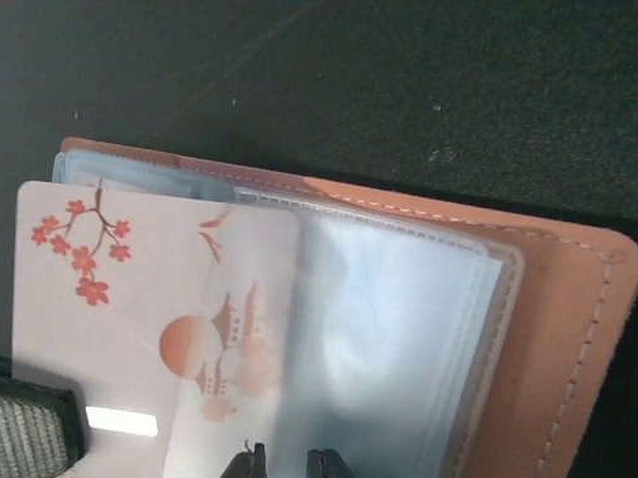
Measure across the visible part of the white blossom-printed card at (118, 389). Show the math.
Actual span ≈ 5.4 cm
Opposite edges: (16, 378), (277, 407)
Apparent span = √((277 - 16)² + (407 - 378)²) = 263 px
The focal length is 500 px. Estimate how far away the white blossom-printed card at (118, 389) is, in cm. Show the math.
Distance from the camera = focal length × actual span / apparent span = 500 × 5.4 / 263 = 10.3 cm
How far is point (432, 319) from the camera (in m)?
0.08
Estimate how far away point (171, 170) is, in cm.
11.2
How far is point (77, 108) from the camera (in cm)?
16.5
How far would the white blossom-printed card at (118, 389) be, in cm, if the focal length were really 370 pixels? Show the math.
Distance from the camera = focal length × actual span / apparent span = 370 × 5.4 / 263 = 7.6 cm
